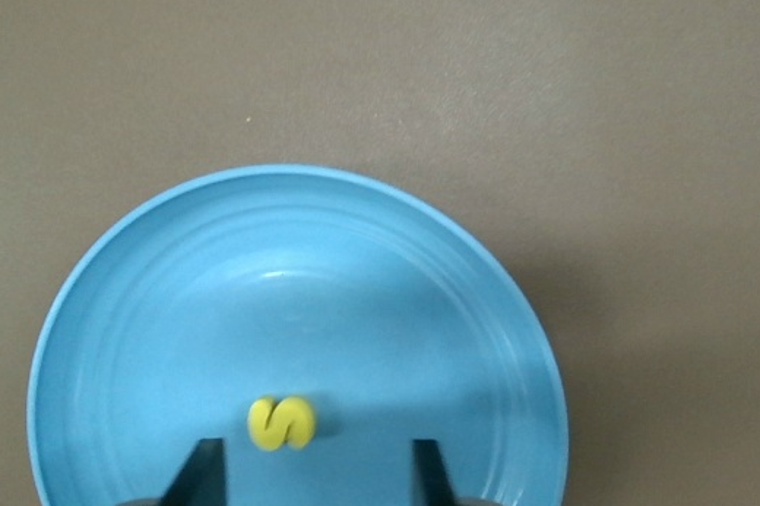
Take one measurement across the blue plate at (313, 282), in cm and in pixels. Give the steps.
Actual size ≈ 19.0 cm
Edge pixels: (31, 381), (559, 381)
Size in the image = 559 - 31 = 528 px
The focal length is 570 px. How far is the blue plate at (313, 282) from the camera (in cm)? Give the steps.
Depth = focal length · actual size / size in the image = 570 · 19.0 / 528 = 20.5 cm
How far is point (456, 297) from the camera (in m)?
0.208
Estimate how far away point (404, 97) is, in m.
0.214
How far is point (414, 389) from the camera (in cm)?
21.7
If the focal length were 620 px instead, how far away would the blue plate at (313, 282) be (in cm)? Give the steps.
Depth = focal length · actual size / size in the image = 620 · 19.0 / 528 = 22.3 cm
